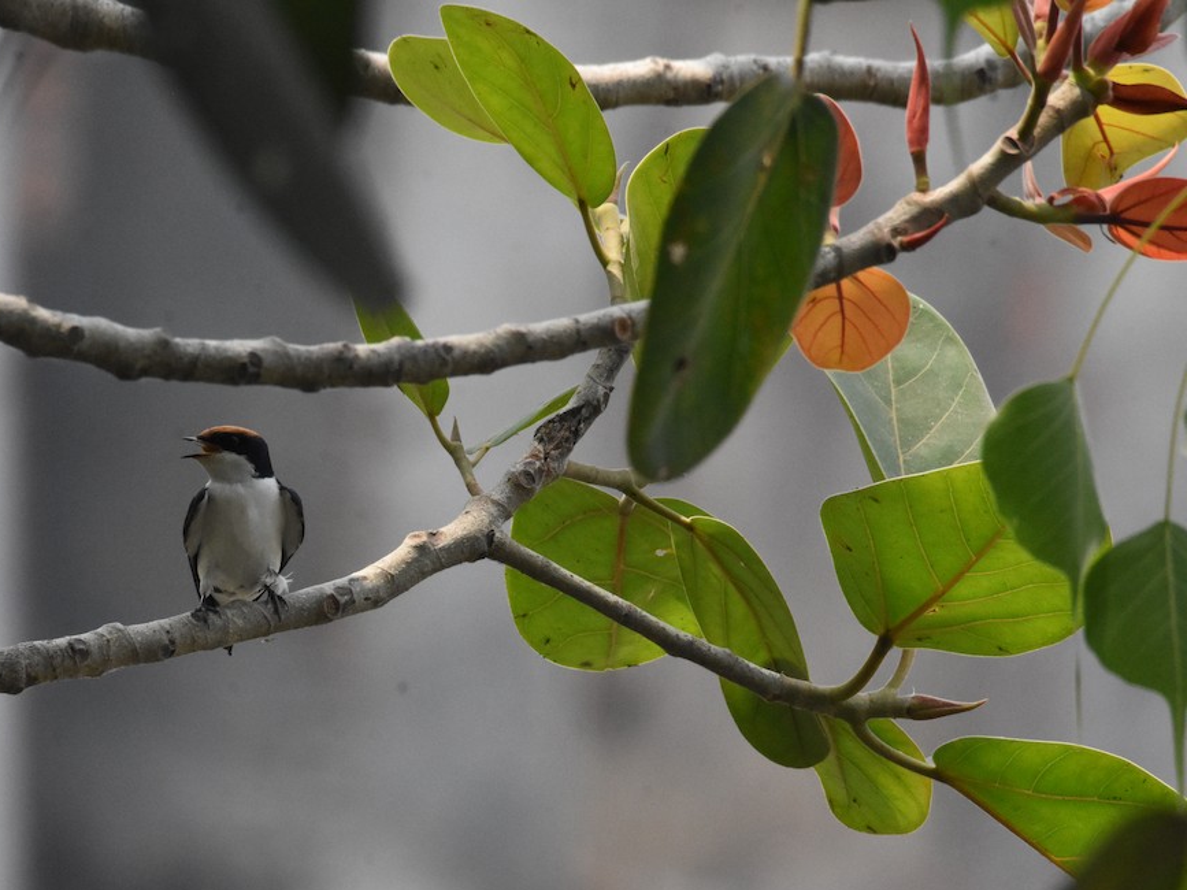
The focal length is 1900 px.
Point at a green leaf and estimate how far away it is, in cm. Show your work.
Position in the image: (730, 271)
Opposite edges: (659, 478), (793, 84)
Size in pixels = sqrt((793 - 659)^2 + (478 - 84)^2) = 416 px
Physical size ≈ 16.8 cm
Depth = focal length * physical size / size in pixels = 1900 * 16.8 / 416 = 76.7 cm
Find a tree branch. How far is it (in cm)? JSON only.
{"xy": [360, 356], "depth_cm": 96.0}
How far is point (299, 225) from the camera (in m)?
0.589
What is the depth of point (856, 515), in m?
1.216
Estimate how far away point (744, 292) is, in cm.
77.0
